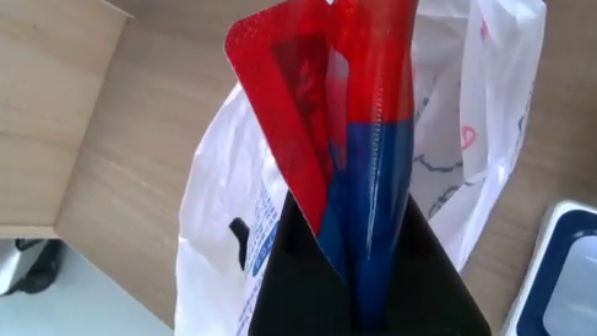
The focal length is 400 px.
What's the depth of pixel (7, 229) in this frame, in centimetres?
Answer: About 53.5 cm.
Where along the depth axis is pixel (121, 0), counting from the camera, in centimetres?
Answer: About 52.6 cm.
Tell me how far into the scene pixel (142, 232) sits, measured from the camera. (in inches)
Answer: About 19.0 in.
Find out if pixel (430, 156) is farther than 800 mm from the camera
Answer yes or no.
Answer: No.
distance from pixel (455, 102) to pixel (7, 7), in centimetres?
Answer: About 48.3 cm.
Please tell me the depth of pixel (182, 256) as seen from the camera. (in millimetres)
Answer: About 334 mm.
